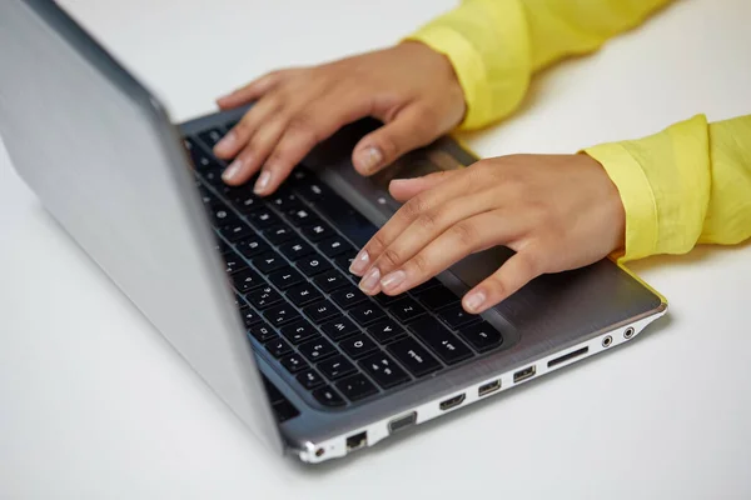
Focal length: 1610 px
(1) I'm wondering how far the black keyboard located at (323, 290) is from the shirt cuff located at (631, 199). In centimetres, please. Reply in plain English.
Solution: A straight line from the shirt cuff located at (631, 199) to the black keyboard located at (323, 290) would be 21.1 centimetres long.
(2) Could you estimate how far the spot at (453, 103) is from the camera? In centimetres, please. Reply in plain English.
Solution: The spot at (453, 103) is at a depth of 119.2 centimetres.
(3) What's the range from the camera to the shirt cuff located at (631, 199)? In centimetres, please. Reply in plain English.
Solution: The distance from the camera to the shirt cuff located at (631, 199) is 104.5 centimetres.
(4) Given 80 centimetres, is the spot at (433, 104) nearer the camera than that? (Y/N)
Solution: N
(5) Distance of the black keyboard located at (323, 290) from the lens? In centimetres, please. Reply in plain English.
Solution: The range from the camera to the black keyboard located at (323, 290) is 100.2 centimetres.
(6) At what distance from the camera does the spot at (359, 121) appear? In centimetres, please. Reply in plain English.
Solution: The spot at (359, 121) has a depth from the camera of 119.7 centimetres.
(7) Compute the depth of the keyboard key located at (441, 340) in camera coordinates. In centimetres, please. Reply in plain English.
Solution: Seen from the camera, the keyboard key located at (441, 340) lies at a depth of 95.1 centimetres.
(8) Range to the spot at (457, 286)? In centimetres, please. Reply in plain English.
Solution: As far as I can tell, the spot at (457, 286) is 101.3 centimetres from the camera.
